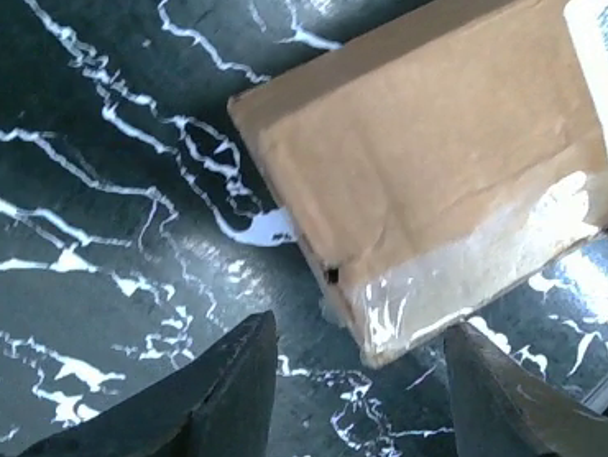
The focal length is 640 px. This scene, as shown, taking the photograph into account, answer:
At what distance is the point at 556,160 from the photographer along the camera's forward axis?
16.5 centimetres

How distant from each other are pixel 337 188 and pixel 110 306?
0.366 ft

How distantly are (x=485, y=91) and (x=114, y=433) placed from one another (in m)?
0.118

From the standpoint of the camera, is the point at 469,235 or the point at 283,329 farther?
the point at 283,329

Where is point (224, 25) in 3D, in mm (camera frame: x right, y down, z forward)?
(-25, -64, 210)

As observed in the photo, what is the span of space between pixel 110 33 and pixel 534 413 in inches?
6.74

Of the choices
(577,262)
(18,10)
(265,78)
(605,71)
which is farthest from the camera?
(577,262)

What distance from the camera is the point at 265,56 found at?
0.216 meters

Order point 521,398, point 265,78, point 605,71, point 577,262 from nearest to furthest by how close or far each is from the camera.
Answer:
point 521,398, point 605,71, point 265,78, point 577,262

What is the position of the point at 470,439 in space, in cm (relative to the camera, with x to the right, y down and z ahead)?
(3.2, 4.0, 11.9)

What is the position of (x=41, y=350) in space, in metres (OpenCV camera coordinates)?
(-0.090, 0.043, 0.230)

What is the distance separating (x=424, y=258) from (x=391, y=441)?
0.464ft

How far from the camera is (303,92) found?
15.9cm

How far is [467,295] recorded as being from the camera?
0.172m

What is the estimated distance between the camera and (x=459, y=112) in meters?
0.157

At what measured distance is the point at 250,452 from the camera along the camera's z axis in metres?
0.118

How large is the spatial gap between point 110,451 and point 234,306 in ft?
0.548

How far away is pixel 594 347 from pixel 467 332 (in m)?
0.192

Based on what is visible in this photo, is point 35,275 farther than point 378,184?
Yes

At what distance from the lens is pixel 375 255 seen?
163 millimetres

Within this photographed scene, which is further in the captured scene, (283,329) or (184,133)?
(283,329)

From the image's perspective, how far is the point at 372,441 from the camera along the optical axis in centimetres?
27.5

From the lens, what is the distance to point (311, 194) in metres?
0.157
